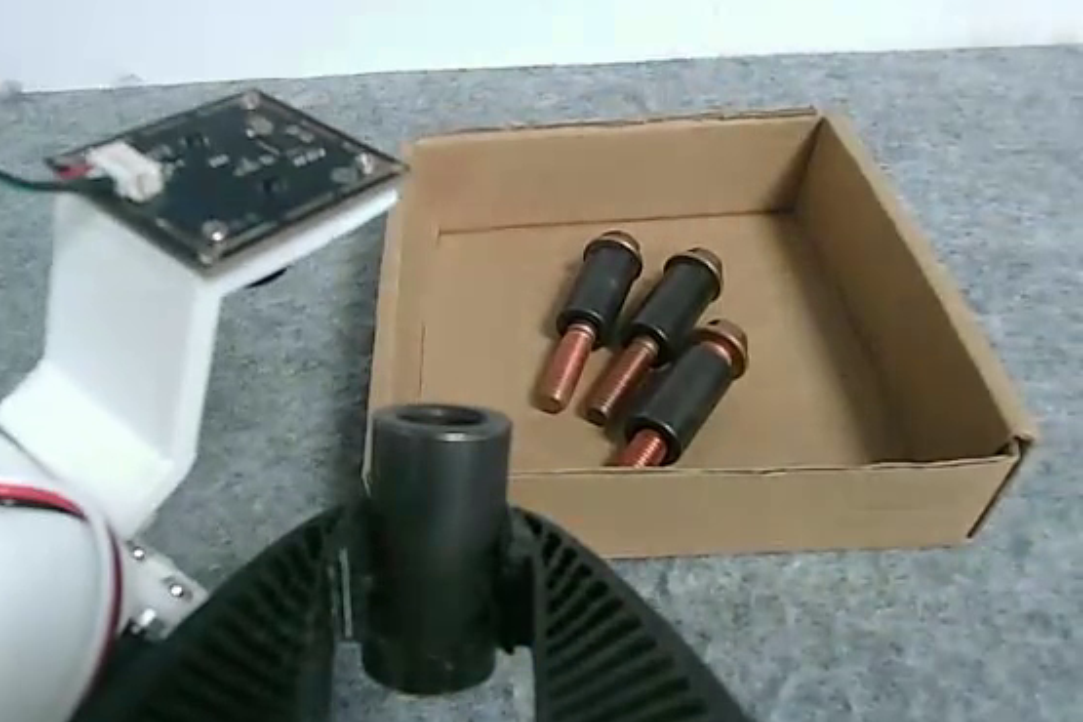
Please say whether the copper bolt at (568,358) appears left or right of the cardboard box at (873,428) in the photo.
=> left
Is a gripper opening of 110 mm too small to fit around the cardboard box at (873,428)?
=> yes
